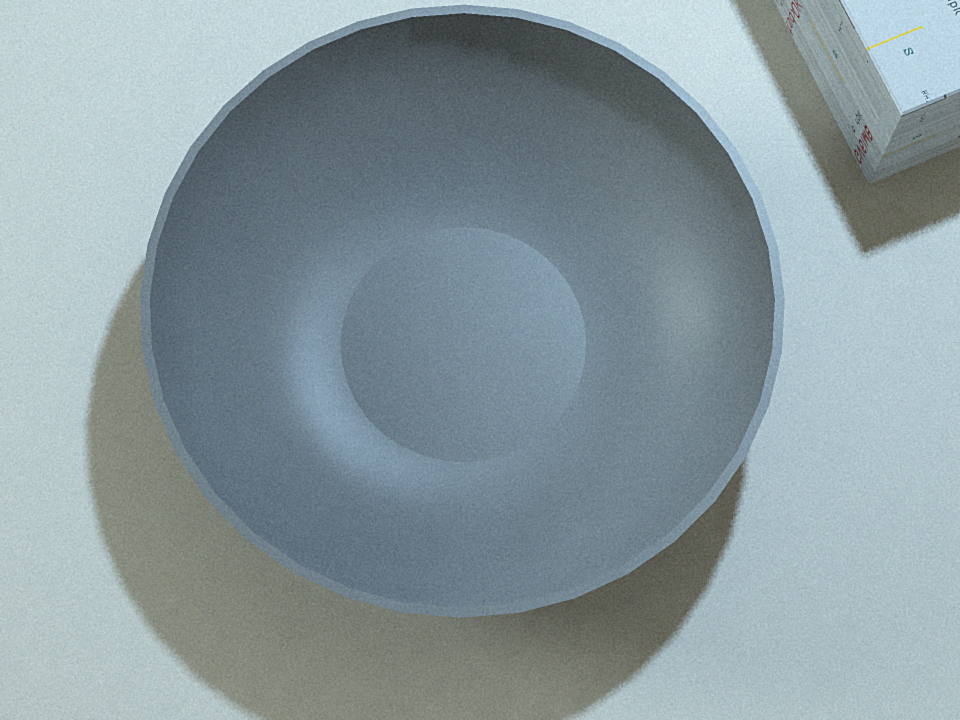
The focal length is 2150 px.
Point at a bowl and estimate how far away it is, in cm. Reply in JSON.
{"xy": [462, 311], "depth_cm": 70.5}
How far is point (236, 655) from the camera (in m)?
0.68
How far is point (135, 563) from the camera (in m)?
0.69
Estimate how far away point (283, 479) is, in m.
0.68
